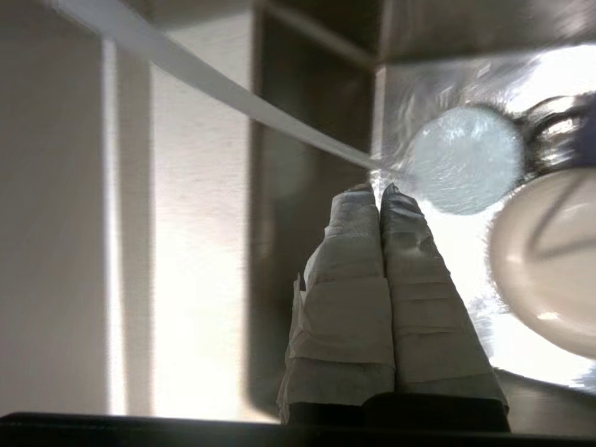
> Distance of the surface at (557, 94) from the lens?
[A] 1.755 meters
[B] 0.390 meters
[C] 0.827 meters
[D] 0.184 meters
[B]
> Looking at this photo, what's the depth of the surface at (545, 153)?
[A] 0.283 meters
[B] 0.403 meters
[B]
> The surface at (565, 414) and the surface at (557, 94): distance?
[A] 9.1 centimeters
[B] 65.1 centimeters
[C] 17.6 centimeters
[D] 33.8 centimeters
[D]
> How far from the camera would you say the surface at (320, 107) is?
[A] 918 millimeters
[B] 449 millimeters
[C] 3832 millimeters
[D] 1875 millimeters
[B]
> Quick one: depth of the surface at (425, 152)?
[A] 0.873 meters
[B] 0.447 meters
[B]
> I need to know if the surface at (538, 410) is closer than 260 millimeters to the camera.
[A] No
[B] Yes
[A]
